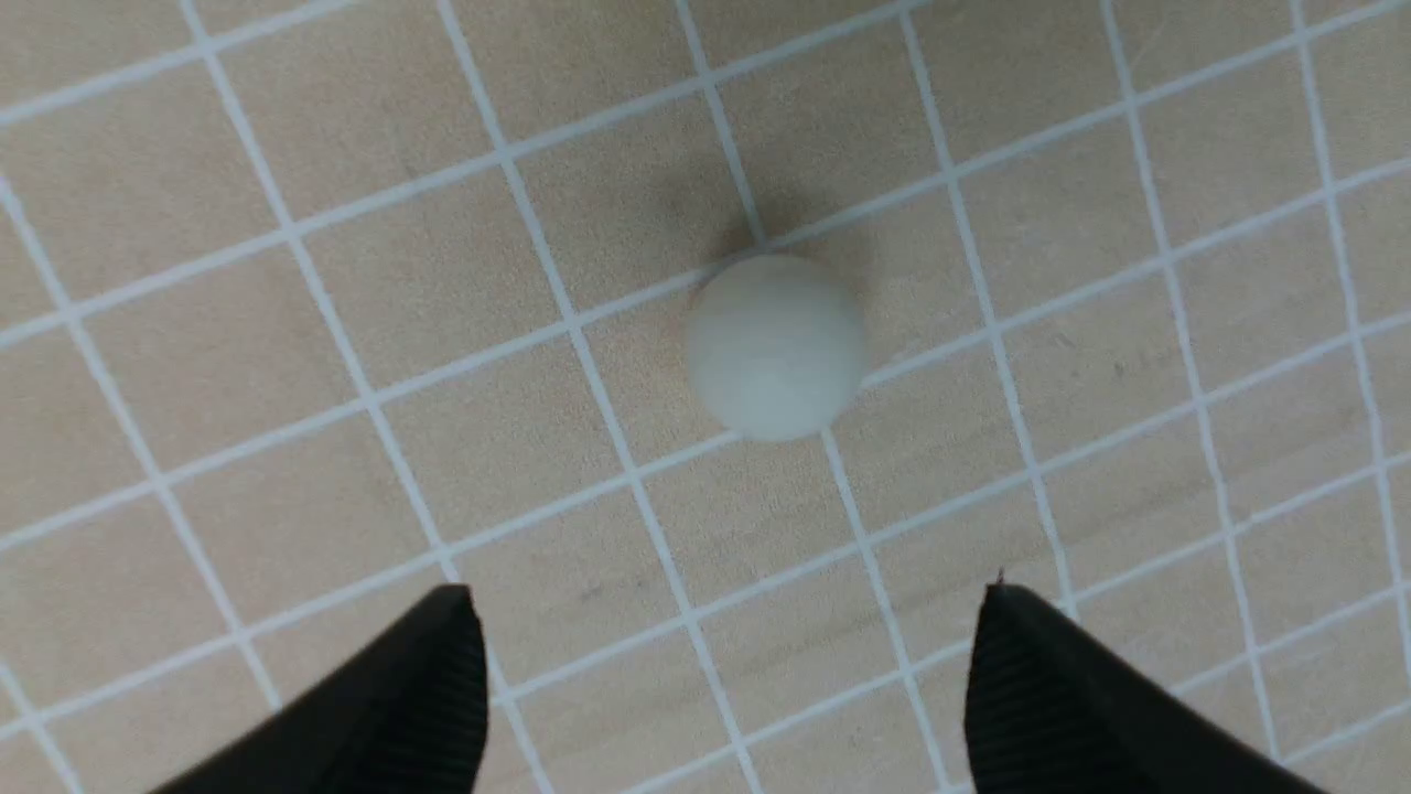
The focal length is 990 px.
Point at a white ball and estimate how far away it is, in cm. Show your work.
Position in the image: (776, 340)
Endpoints: (762, 256), (789, 439)
Size in the image = √((789 - 762)² + (439 - 256)²) = 185 px
Physical size ≈ 3.8 cm
Depth = focal length × physical size / size in the image = 990 × 3.8 / 185 = 20.3 cm
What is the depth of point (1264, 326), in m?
0.26
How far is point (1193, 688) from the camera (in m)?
0.28
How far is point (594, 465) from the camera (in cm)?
23.4
